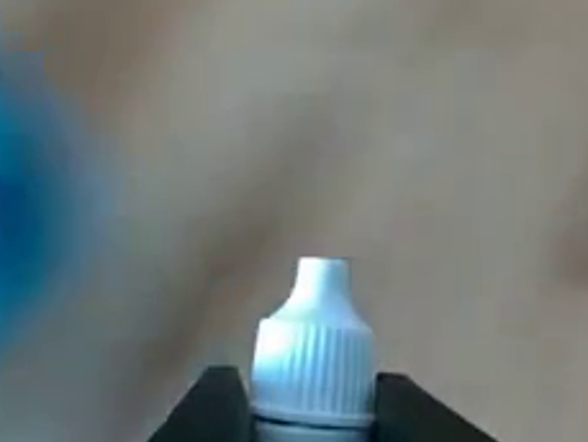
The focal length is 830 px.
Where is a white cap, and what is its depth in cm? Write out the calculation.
Position in the image: (314, 343)
Endpoints: (258, 341), (371, 341)
Size in pixels = 371 - 258 = 113 px
Actual size ≈ 1.3 cm
Distance = focal length * actual size / size in pixels = 830 * 1.3 / 113 = 9.5 cm
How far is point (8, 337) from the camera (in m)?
0.19
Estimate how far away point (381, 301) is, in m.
0.19
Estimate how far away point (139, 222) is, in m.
0.19
